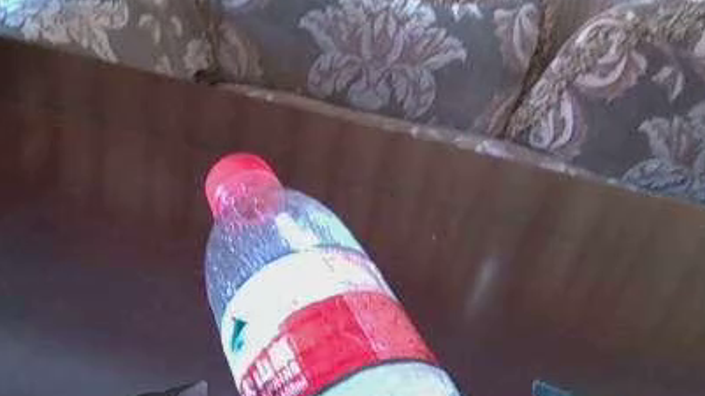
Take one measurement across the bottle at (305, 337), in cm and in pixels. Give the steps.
True size ≈ 6.0 cm
Edges: (236, 384), (387, 284)
Size in pixels = √((387 − 236)² + (384 − 284)²) = 181 px
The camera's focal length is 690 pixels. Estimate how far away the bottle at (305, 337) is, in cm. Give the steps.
Distance = focal length × true size / size in pixels = 690 × 6.0 / 181 = 22.9 cm
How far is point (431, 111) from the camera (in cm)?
134.4
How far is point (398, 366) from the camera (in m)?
0.202
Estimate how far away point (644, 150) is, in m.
1.260
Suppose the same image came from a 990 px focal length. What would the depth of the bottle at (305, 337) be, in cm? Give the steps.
Distance = focal length × true size / size in pixels = 990 × 6.0 / 181 = 32.8 cm
